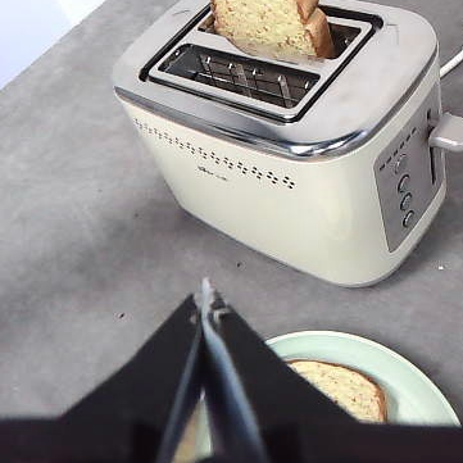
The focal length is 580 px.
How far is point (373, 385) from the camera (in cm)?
41.4
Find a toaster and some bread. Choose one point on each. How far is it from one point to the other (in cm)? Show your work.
Toaster: pixel (311, 159), depth ~ 36.3 cm
Bread: pixel (264, 3), depth ~ 43.3 cm
Gap in the image plane ~ 12.3 cm
Depth gap = 43.3 - 36.3 = 7.0 cm
Total distance = sqrt(gap in the image plane**2 + depth gap**2) = sqrt(12.3**2 + 7.0**2) = 14.2 cm
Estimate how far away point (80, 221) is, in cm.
65.0
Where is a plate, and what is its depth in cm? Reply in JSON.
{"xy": [416, 403], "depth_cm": 41.4}
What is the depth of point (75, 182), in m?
0.696
